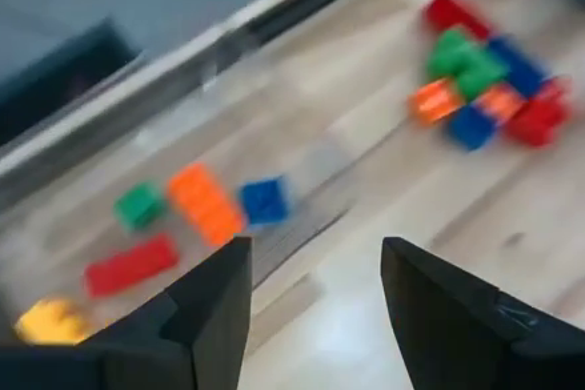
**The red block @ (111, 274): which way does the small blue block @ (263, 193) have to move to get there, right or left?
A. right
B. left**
B. left

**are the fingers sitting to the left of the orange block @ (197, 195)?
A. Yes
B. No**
B. No

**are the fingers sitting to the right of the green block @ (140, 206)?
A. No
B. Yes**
B. Yes

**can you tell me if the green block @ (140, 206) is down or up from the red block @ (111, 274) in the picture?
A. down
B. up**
B. up

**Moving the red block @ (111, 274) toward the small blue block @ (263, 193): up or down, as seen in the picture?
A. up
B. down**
A. up

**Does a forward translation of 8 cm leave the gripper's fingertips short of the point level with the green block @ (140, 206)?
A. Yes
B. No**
A. Yes

